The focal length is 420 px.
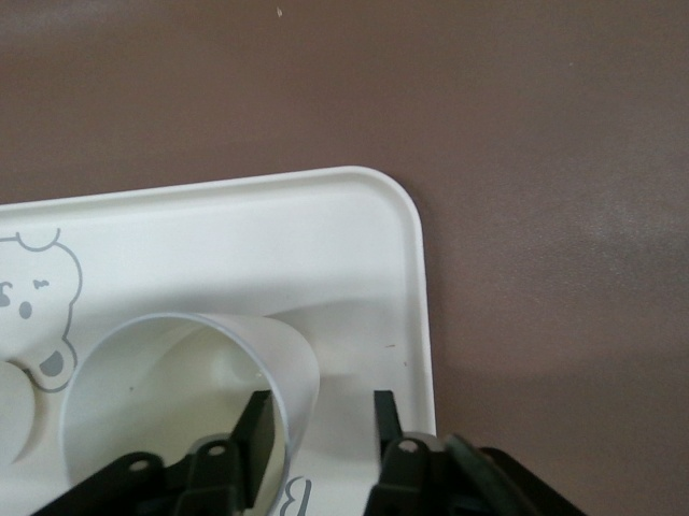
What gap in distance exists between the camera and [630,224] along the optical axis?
186mm

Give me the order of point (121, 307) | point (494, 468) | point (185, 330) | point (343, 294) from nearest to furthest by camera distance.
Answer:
point (494, 468), point (185, 330), point (343, 294), point (121, 307)

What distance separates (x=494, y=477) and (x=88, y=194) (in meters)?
0.241

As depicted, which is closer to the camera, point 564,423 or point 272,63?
point 564,423

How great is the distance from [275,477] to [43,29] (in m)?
0.276

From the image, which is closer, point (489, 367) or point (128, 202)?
point (489, 367)

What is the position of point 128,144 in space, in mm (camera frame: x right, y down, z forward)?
(-121, -64, 229)

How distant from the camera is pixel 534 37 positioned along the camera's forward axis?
0.196m

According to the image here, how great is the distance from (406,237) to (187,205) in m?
0.115

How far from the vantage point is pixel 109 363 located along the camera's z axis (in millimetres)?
143

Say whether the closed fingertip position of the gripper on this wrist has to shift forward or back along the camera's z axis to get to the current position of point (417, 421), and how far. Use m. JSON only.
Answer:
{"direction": "forward", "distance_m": 0.031}

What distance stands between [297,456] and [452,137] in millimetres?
173

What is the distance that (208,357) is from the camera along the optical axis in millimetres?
199

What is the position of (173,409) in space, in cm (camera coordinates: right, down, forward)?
(-7.4, 6.4, 17.8)

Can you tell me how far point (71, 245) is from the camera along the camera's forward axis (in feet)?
0.752

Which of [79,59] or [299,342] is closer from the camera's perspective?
[299,342]

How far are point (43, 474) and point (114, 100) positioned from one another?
21.1cm

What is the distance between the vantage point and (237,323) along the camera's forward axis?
0.154 meters

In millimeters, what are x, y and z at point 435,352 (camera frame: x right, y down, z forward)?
(42, 44, 198)

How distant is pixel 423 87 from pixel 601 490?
20.4 cm

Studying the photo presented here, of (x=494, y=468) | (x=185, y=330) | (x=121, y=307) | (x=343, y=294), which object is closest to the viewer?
(x=494, y=468)

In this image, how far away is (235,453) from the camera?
0.116 metres

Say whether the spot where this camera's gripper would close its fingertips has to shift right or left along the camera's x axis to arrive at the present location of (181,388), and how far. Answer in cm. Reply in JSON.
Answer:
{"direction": "left", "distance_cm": 6.3}

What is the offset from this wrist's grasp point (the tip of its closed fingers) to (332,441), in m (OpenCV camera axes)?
(0.003, 0.028, 0.037)

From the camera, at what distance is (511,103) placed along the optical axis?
197mm

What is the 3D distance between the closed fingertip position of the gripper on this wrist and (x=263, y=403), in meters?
0.026

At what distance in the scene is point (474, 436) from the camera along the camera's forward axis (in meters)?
0.194
